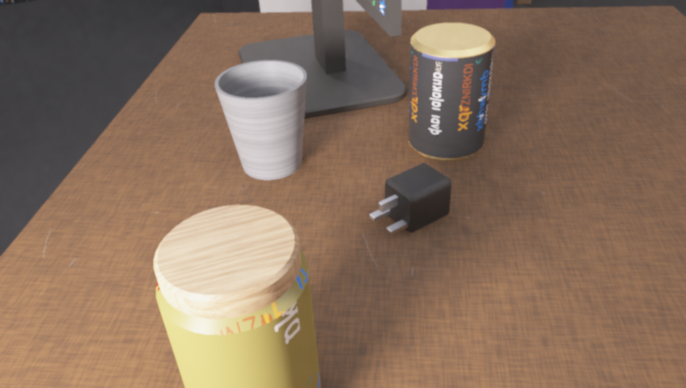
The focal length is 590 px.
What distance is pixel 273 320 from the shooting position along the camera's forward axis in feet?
0.890

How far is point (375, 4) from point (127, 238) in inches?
10.77

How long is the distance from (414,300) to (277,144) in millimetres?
192

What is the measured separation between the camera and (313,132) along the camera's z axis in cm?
61.6

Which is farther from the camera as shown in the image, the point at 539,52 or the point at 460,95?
the point at 539,52

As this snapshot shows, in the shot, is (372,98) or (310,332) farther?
(372,98)

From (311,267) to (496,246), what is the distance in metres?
0.144

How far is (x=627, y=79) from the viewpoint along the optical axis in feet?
2.242

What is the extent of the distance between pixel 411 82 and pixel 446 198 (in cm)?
12.6

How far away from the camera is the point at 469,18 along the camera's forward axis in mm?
869

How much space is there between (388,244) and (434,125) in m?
0.134

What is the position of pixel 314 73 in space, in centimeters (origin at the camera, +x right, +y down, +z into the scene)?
(-3.5, -14.6, 71.3)

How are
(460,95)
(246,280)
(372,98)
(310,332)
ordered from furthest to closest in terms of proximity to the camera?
1. (372,98)
2. (460,95)
3. (310,332)
4. (246,280)

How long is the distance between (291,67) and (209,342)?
330mm

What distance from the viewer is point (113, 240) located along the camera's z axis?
0.487m

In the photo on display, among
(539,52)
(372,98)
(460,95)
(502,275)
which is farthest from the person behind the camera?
(539,52)

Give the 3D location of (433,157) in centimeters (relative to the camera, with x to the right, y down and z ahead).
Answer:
(8.5, -3.5, 55.9)

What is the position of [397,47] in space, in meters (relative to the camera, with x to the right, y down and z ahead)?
(0.073, -0.197, 0.792)

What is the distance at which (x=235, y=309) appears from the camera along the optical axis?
0.262 metres

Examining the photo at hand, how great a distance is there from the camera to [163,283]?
0.876 feet

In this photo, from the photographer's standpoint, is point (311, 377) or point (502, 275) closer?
point (311, 377)

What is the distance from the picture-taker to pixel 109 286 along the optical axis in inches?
17.44

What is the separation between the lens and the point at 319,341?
39.1 centimetres
